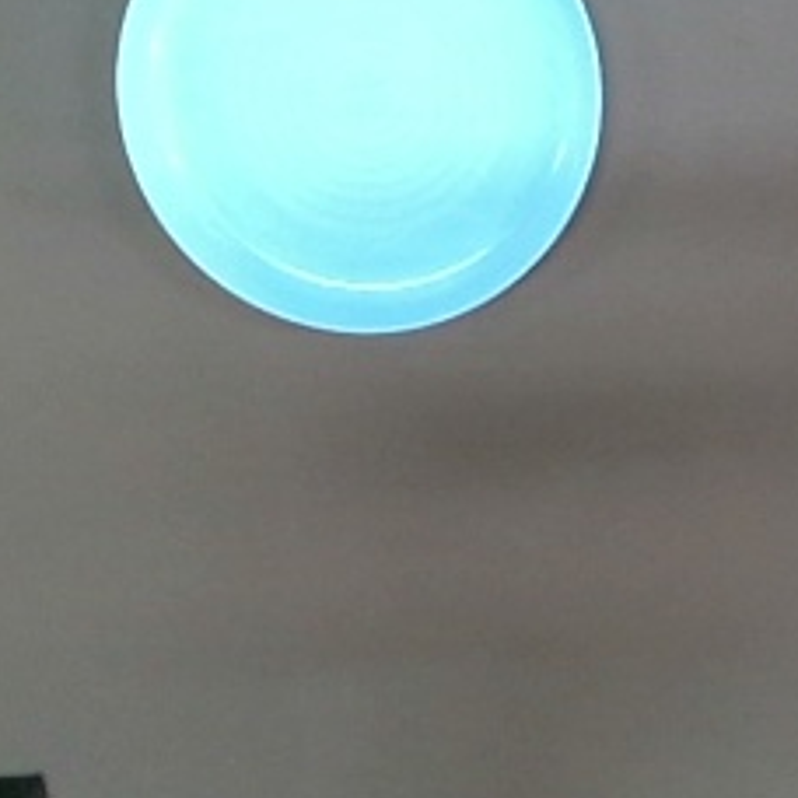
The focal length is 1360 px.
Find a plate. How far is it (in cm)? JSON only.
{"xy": [358, 85], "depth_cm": 53.3}
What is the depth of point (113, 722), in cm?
61.1
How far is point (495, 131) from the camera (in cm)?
53.6
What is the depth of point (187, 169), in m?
0.540
